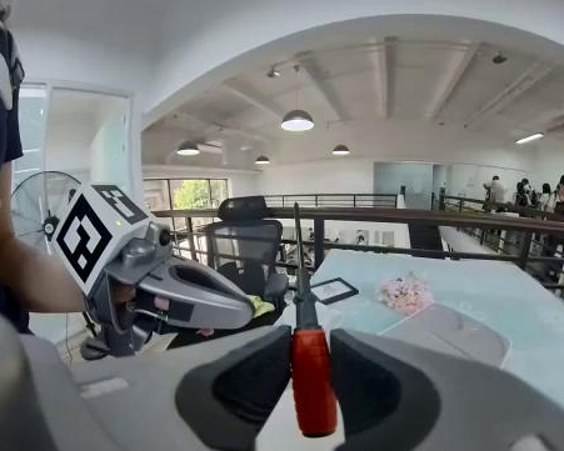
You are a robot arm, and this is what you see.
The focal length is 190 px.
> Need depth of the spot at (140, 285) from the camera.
Approximately 0.137 m.
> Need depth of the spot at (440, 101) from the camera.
Approximately 3.146 m.
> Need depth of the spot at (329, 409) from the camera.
Approximately 0.082 m.
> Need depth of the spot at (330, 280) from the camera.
Approximately 0.657 m.
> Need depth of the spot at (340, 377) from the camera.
Approximately 0.083 m.
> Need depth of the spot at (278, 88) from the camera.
Approximately 3.689 m.
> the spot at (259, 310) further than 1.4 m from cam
Nope.
